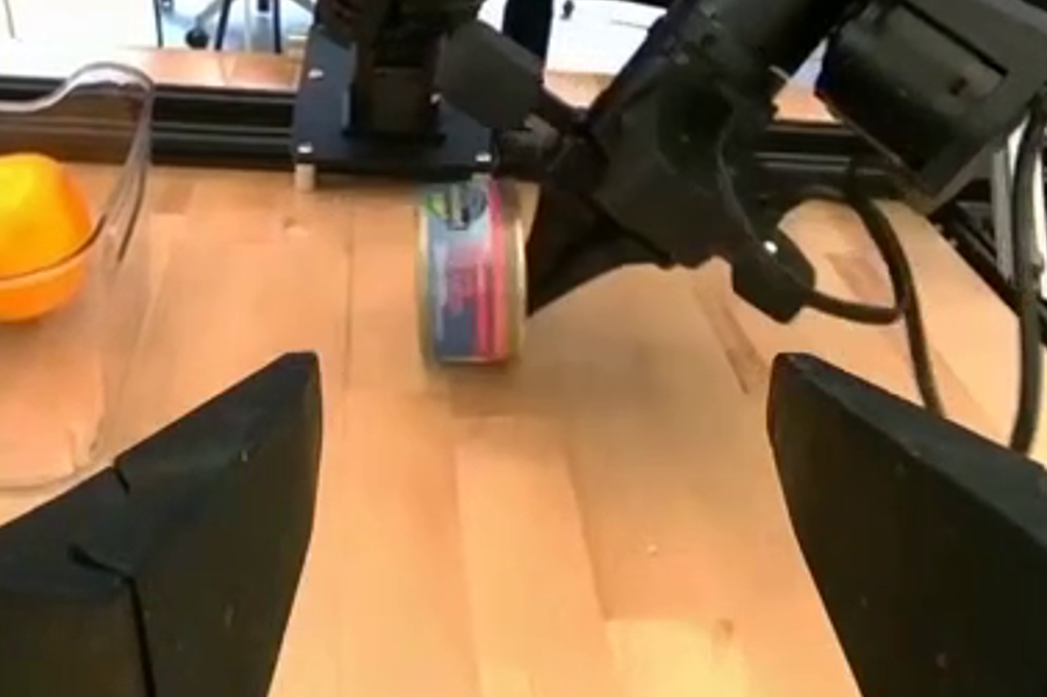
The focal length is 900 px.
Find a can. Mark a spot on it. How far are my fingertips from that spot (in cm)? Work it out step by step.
Where the fingertips would meet: at (537, 393), depth ≈ 11.0 cm
Can: at (467, 273), depth ≈ 40.2 cm
Forward = object depth − fingertip depth = 40.2 − 11.0 = 29.2 cm
Right of the fingertips ≈ -0.4 cm
Down from the fingertips ≈ -0.3 cm
Total distance = √(forward² + right² + down²) = √(29.2² + (-0.4)² + (-0.3)²) = 29.2 cm
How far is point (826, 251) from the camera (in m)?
0.554
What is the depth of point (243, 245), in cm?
49.8
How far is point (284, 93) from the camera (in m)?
0.612
